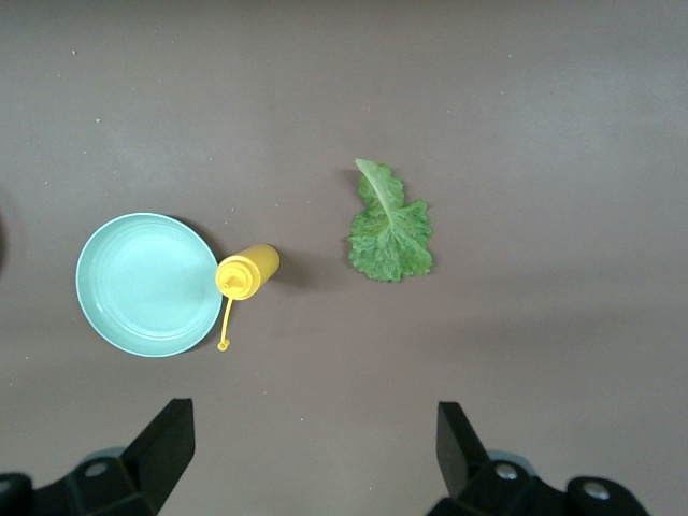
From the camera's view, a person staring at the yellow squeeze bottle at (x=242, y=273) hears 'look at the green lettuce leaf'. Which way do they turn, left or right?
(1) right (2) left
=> (1)
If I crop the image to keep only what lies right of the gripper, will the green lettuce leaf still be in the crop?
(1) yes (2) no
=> (1)
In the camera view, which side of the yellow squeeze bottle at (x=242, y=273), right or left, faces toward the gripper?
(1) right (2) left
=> (1)
